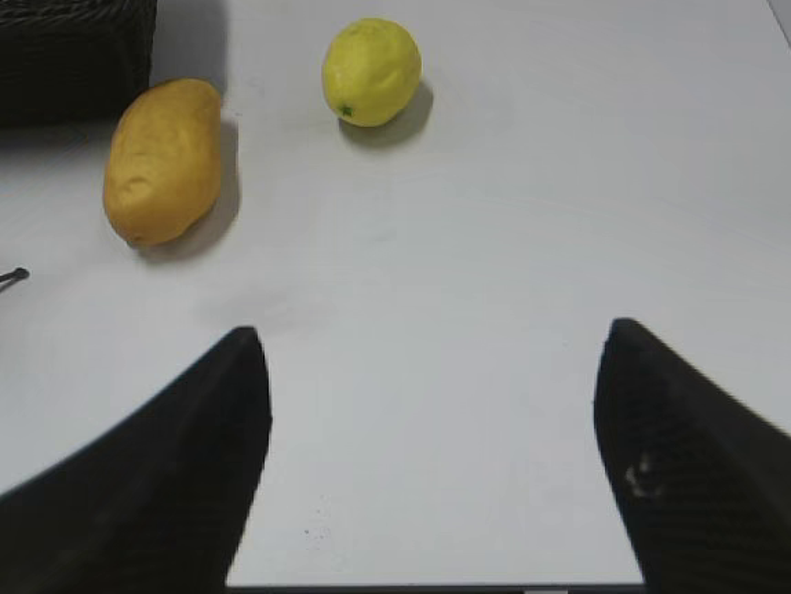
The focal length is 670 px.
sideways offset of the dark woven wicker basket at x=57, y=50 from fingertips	24 cm left
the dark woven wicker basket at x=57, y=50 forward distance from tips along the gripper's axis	35 cm
